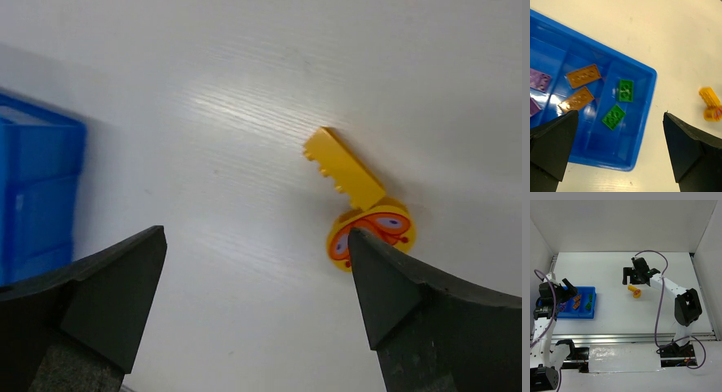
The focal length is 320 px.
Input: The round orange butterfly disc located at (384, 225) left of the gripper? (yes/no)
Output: no
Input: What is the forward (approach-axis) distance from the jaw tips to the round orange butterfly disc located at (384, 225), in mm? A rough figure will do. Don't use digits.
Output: forty-three millimetres
